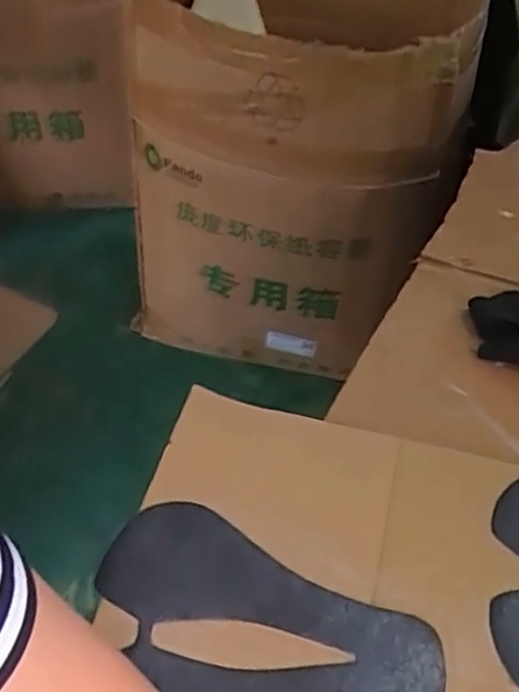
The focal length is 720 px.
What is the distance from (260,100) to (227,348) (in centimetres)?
62.4

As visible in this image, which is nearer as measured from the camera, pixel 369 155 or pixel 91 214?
pixel 369 155

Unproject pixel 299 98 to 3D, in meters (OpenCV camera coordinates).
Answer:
(0.061, -0.373, 1.101)

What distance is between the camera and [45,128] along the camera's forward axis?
1.715 m

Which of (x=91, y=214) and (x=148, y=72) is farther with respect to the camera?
(x=91, y=214)

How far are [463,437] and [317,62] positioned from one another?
0.649m

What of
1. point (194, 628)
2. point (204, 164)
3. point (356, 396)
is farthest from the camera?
point (204, 164)

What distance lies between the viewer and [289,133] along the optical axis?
1.151m

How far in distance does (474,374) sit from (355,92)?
1.809ft

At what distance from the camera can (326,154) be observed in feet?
3.859

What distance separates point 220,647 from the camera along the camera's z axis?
486 mm

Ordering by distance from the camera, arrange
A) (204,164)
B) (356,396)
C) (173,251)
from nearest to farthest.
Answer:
(356,396)
(204,164)
(173,251)

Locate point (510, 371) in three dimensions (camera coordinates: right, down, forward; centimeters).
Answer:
(25.7, 2.6, 72.8)

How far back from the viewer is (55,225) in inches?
74.70

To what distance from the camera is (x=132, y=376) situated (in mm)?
1654

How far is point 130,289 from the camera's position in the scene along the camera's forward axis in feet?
5.952

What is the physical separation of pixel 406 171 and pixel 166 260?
53.8 cm

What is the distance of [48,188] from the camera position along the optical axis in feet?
6.162

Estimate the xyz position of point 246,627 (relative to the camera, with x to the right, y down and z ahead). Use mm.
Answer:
(-9, 195, 496)

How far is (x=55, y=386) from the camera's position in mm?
1651

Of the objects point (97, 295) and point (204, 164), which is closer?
point (204, 164)

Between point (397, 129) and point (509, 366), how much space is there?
54.3 centimetres

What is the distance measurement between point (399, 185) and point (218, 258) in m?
0.381
